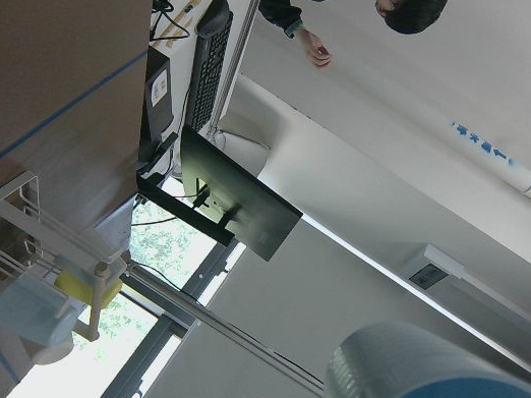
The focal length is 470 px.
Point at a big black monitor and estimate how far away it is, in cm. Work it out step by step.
Location: (239, 204)
Edges: (181, 159), (284, 237)
Span in the image = sqrt((284 - 181)^2 + (237 - 159)^2) = 129 px
Real span: about 31.0 cm
Depth = focal length * real span / span in the image = 470 * 31.0 / 129 = 112.9 cm
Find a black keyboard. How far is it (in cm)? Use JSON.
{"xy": [214, 25], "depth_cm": 112.2}
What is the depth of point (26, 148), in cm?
60.6
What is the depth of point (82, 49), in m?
0.588
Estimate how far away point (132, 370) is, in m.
2.488
